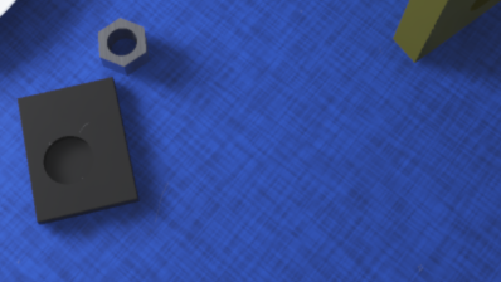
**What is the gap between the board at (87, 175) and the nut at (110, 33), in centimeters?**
0.7

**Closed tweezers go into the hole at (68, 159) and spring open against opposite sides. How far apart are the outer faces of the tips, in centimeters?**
3.3

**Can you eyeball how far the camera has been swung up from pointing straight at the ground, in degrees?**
18

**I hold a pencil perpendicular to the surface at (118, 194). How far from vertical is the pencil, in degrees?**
1

